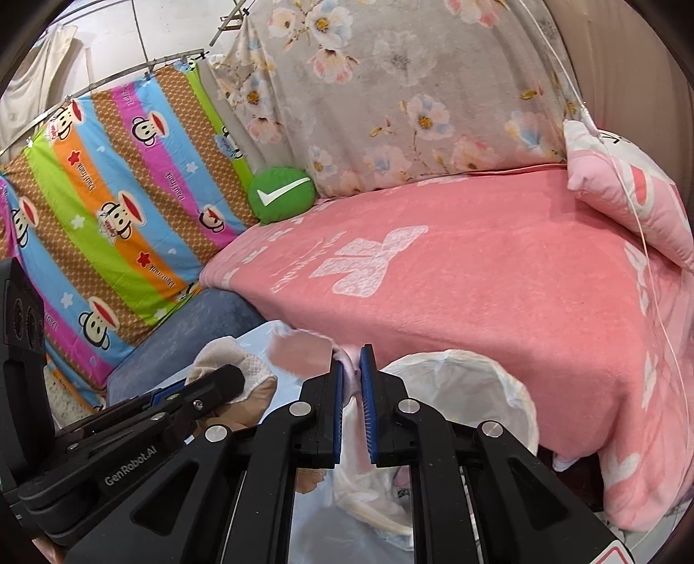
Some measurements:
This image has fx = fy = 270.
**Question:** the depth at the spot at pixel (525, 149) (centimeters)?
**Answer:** Roughly 60.7cm from the viewpoint.

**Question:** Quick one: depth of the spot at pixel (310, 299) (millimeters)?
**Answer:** It's roughly 568mm from the lens.

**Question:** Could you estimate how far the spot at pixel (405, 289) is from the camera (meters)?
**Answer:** I'd say 0.466m.

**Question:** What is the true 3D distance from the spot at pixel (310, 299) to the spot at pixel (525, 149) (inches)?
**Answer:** About 30.5in.

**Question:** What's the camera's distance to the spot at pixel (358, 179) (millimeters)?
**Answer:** 1137mm.

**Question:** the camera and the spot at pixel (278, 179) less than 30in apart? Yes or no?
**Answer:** no

